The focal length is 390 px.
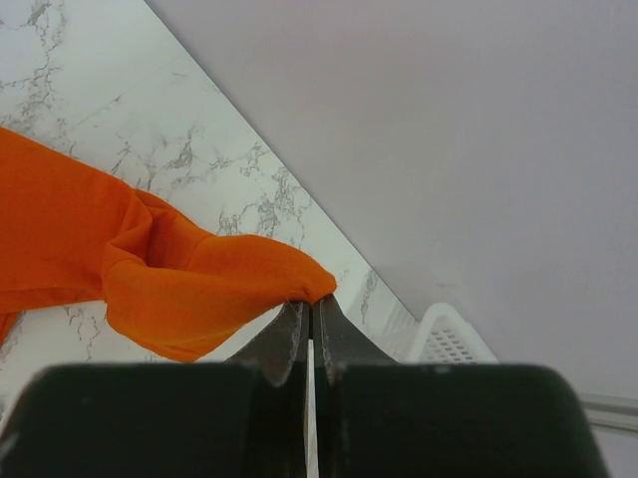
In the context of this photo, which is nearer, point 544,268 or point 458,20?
point 458,20

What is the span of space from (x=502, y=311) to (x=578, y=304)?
77 mm

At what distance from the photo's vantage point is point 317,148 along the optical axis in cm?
39.2

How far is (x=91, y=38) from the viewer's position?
0.322m

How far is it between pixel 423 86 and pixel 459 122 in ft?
0.131

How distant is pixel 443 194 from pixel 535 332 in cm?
20.3

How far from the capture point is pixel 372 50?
293mm

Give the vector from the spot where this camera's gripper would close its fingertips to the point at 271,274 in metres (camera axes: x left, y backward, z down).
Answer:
(0.015, 0.003, -0.008)

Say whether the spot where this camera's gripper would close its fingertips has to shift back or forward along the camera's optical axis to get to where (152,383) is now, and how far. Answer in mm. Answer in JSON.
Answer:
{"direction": "back", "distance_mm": 116}

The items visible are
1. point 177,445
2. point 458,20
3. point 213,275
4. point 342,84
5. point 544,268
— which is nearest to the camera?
point 177,445

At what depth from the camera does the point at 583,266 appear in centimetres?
33.6

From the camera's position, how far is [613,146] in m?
0.258

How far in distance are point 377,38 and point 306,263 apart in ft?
0.712

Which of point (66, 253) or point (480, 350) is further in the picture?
point (480, 350)

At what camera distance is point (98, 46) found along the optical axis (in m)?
0.325

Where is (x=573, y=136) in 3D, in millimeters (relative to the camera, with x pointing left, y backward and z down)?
(-177, -266, -71)

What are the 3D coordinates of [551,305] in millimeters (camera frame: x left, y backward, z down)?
(-235, -387, 66)

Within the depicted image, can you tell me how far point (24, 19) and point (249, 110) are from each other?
18.9 centimetres

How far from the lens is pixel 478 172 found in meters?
0.322

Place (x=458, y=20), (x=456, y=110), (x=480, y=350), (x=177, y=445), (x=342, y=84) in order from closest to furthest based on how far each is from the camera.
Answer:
(x=177, y=445)
(x=458, y=20)
(x=456, y=110)
(x=342, y=84)
(x=480, y=350)

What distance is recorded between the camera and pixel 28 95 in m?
0.287

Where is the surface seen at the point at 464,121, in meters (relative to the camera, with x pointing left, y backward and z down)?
(-0.113, -0.298, -0.091)

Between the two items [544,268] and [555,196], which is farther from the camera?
[544,268]

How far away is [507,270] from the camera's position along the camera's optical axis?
0.383m

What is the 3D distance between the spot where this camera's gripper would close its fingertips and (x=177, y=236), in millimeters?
174

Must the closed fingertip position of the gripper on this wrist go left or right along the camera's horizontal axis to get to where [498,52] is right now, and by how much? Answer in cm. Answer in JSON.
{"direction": "right", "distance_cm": 12.1}

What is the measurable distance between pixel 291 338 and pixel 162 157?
0.300 meters
